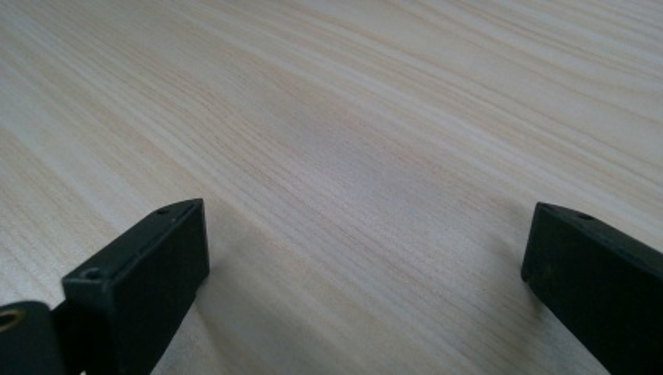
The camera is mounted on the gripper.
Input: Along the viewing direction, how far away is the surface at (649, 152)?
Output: It's 12.0 cm away.
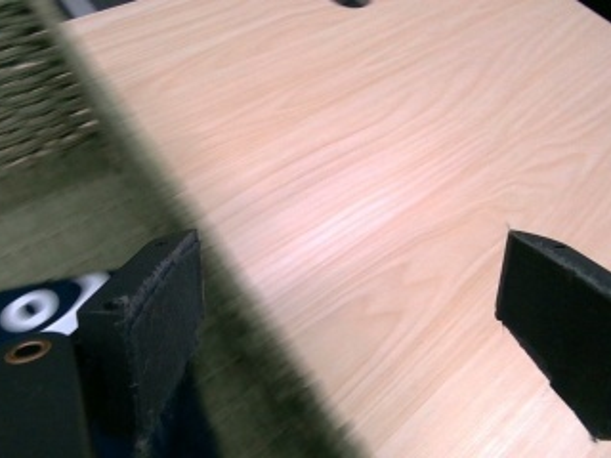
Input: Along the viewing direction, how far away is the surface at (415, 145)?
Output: It's 33.9 cm away.
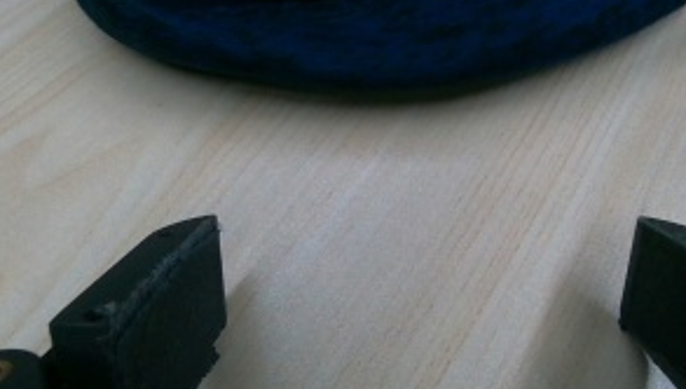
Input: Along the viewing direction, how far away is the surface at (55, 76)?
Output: It's 14.3 cm away.
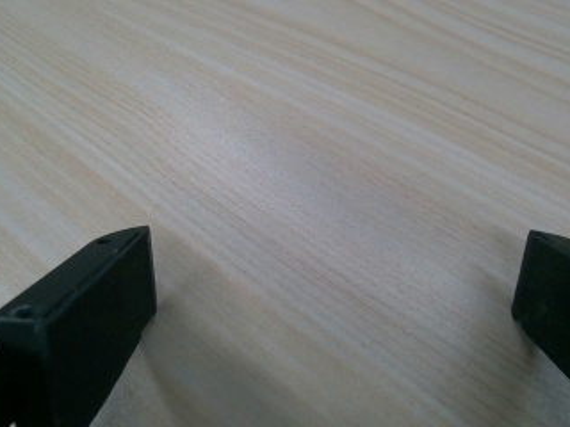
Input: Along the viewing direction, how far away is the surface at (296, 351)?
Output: It's 9.7 cm away.
